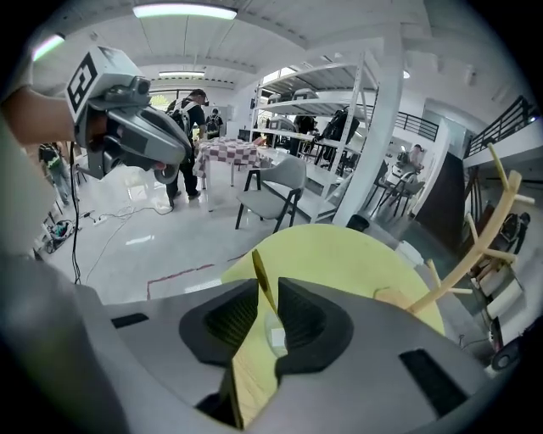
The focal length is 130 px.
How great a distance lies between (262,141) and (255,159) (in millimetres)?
2052

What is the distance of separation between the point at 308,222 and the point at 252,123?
7.018ft

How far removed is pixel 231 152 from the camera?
1141mm

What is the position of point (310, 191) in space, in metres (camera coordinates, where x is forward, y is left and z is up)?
(2.182, -0.701, 0.431)

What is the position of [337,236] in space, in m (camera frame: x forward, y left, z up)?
(0.376, -0.209, -0.065)

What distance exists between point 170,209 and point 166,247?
678 mm

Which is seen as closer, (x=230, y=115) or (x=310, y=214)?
(x=310, y=214)

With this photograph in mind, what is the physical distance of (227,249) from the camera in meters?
1.171

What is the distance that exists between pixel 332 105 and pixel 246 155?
1.094 metres

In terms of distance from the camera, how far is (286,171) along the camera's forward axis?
115.3cm

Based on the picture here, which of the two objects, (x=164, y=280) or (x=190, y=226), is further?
(x=190, y=226)

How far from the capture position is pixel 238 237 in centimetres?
131.4

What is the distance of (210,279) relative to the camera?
91.1cm

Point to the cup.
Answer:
(273, 333)

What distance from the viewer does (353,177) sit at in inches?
55.20

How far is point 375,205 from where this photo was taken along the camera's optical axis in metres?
1.923

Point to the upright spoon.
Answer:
(259, 267)

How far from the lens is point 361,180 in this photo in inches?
52.67

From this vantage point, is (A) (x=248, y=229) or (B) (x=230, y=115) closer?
(A) (x=248, y=229)
